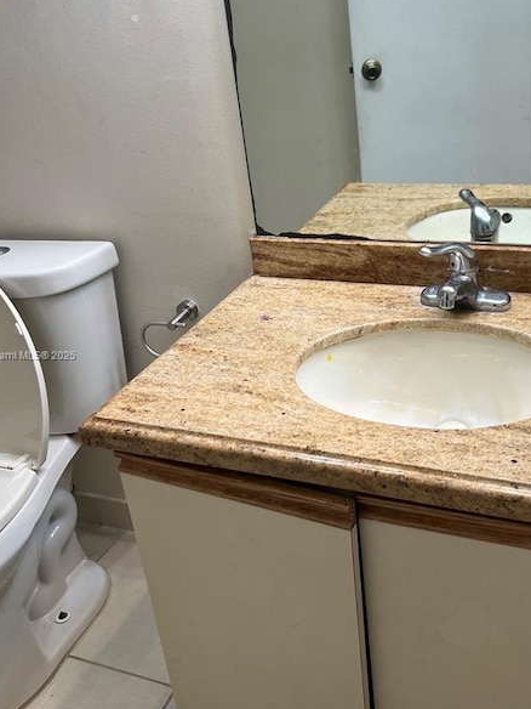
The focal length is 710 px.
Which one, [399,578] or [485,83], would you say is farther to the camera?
[485,83]

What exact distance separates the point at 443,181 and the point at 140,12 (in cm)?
60

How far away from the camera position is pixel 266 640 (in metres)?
1.01

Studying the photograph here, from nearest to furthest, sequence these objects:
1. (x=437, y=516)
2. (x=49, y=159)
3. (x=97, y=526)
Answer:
(x=437, y=516)
(x=49, y=159)
(x=97, y=526)

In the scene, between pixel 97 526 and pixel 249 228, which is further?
pixel 97 526

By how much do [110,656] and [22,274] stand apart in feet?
2.74

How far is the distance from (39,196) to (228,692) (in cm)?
104

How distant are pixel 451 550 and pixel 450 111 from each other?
71 cm

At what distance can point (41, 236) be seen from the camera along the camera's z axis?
5.17 ft

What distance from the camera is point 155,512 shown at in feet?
3.26

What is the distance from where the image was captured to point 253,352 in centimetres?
107

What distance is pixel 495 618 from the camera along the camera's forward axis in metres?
0.81

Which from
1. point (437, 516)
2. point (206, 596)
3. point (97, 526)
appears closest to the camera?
point (437, 516)

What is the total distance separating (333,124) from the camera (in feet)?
4.07

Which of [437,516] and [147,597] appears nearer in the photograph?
[437,516]

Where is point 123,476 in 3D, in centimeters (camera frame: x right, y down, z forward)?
(-19, 17, 99)

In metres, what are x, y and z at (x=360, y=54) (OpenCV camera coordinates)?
(0.16, -0.50, 1.17)

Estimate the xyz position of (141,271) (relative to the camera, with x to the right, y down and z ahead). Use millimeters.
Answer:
(-261, -176, 1525)

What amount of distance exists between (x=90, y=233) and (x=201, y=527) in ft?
2.60

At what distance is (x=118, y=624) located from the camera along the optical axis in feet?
5.39

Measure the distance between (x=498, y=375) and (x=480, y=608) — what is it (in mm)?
386

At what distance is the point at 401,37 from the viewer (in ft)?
3.70

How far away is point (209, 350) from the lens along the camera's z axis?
3.59ft
